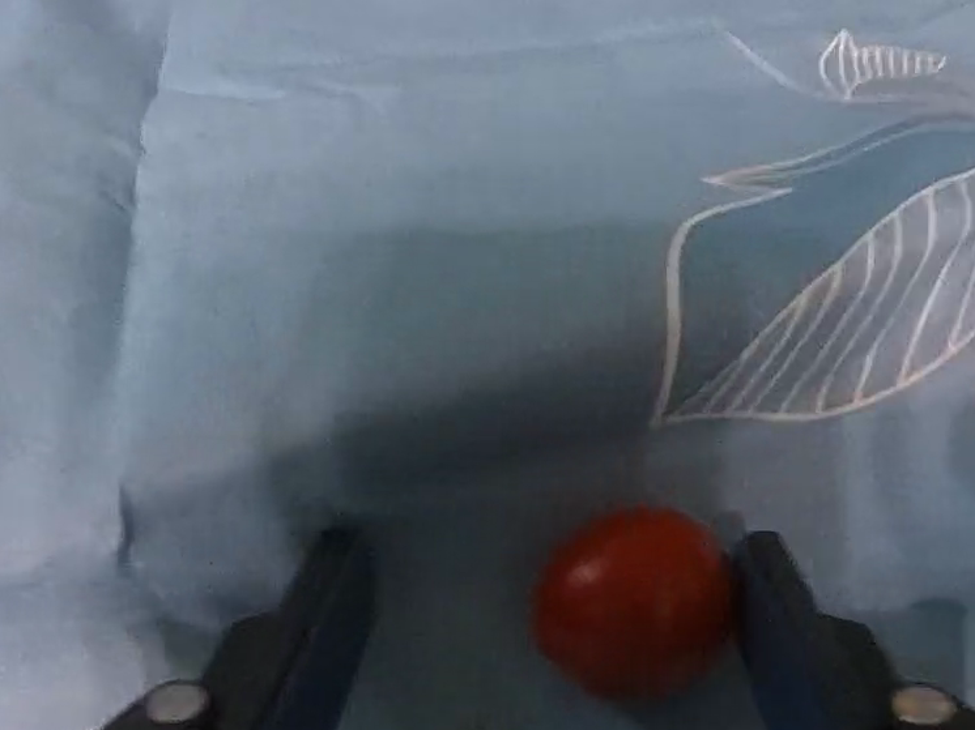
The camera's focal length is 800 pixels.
- object width the red tomato at [638, 598]: 1.1 inches
- distance the blue flowered cloth at [246, 97] to the red tomato at [638, 598]: 5.7 inches
- farther from viewpoint the blue flowered cloth at [246, 97] vs the red tomato at [638, 598]: The blue flowered cloth
